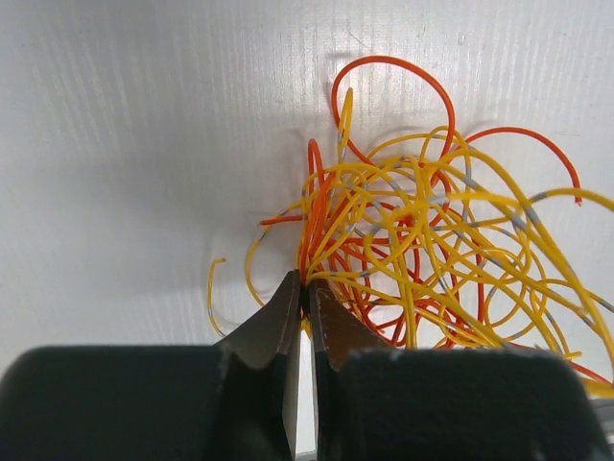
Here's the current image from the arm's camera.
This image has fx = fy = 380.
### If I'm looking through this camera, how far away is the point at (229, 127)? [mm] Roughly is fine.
131

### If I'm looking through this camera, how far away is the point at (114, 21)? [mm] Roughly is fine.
112

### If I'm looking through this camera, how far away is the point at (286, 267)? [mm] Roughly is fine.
159

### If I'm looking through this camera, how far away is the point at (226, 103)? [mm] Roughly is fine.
127

